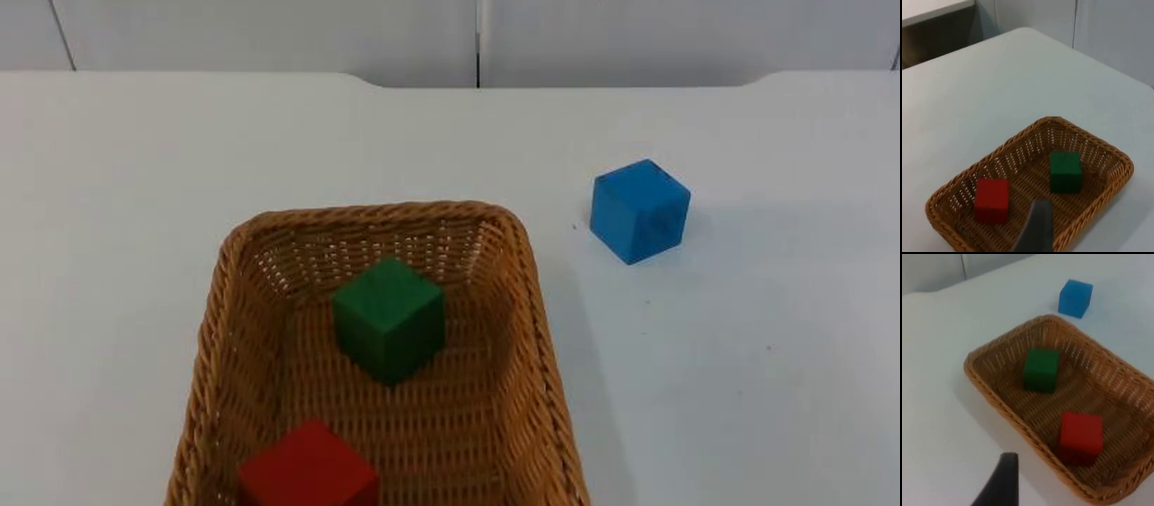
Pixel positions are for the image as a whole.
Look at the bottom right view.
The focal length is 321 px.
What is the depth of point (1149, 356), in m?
0.567
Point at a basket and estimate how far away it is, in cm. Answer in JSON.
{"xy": [985, 385], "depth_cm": 45.5}
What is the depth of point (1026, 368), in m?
0.477
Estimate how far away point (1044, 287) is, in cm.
71.2
